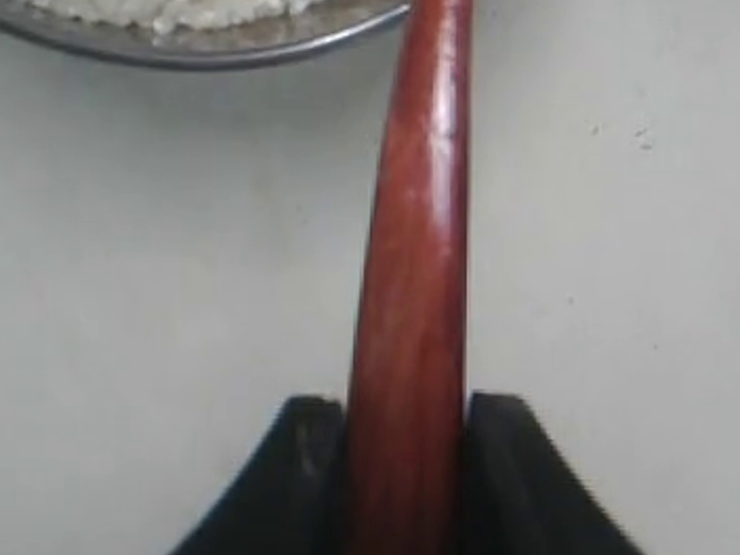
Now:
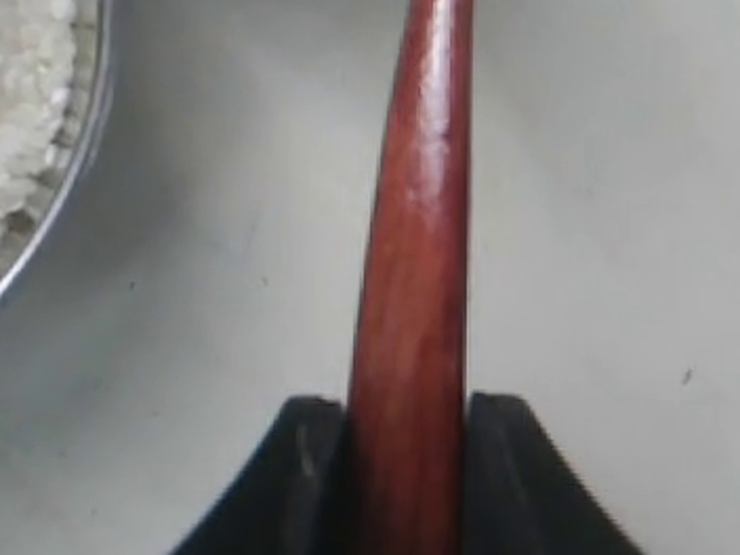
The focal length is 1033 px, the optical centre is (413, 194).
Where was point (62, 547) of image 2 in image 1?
[263, 223]
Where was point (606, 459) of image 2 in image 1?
[691, 318]
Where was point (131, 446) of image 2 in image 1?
[347, 160]
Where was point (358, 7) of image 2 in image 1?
out of view
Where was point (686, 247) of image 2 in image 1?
out of view
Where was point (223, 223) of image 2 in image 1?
out of view
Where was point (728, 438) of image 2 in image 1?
out of view
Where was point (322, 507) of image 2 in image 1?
on the gripper
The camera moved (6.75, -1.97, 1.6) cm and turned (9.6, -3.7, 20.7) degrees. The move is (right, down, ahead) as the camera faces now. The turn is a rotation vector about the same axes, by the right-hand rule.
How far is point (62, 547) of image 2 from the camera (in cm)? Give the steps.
Same point in image 1: (263, 223)
Lens distortion: small
Corrected for the turn = (263, 223) rotated by (-9.6, 3.7, -20.7) degrees = (378, 435)
Disparity in x = 378 - 62 = 316 px
Pixels from centre = 378 - 413 = -35 px
Depth = (focal length * move right - pixels from centre * move ahead) / disparity = (1033 * 6.75 - (-35) * 1.6) / 316 = (6972.75 - (-56)) / 316 = 7028.75 / 316 = 22.2 cm
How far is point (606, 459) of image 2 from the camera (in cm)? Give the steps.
Same point in image 1: (691, 318)
Lens distortion: small
Corrected for the turn = (691, 318) rotated by (-9.6, 3.7, -20.7) degrees = (830, 374)
Disparity in x = 830 - 606 = 224 px
Pixels from centre = 830 - 413 = 417 px
Depth = (focal length * move right - pixels from centre * move ahead) / disparity = (1033 * 6.75 - 417 * 1.6) / 224 = (6972.75 - 667.2) / 224 = 6305.55 / 224 = 28.1 cm
